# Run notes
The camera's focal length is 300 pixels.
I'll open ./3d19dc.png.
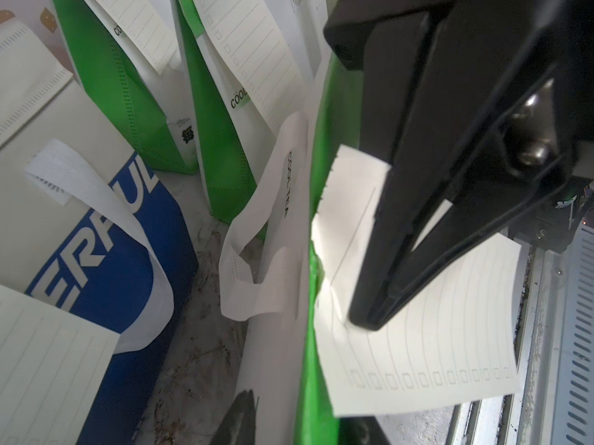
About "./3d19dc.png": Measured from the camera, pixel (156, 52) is 0.35 m away.
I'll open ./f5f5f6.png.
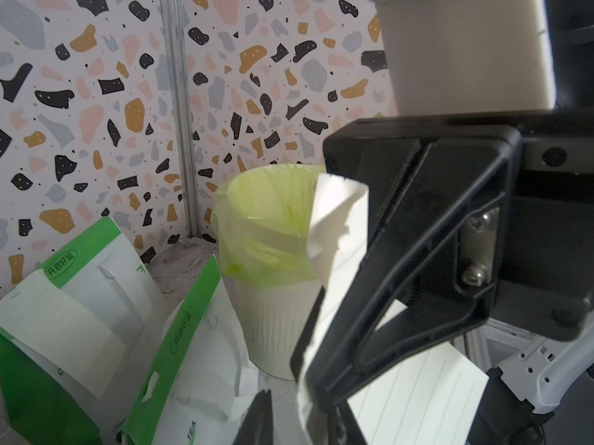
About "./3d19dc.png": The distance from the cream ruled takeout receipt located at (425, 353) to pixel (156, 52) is 0.39 m.
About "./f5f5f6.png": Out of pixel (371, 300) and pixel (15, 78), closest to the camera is pixel (371, 300).
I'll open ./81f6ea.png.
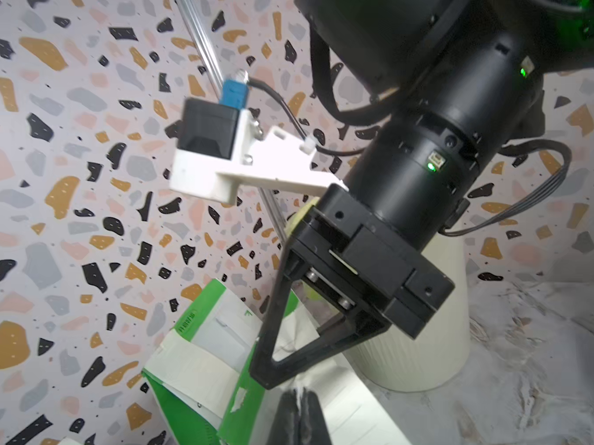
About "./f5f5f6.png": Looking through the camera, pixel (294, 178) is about 0.58 m away.
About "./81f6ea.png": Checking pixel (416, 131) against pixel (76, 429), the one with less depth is pixel (416, 131).
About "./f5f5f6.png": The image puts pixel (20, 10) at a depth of 0.44 m.
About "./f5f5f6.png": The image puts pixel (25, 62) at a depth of 0.46 m.
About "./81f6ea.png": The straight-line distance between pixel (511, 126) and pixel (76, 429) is 0.72 m.
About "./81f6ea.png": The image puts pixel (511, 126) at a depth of 0.14 m.
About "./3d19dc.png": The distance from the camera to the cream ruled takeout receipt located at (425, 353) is 0.10 m.
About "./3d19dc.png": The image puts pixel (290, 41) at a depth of 0.30 m.
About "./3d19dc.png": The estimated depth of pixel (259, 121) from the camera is 0.27 m.
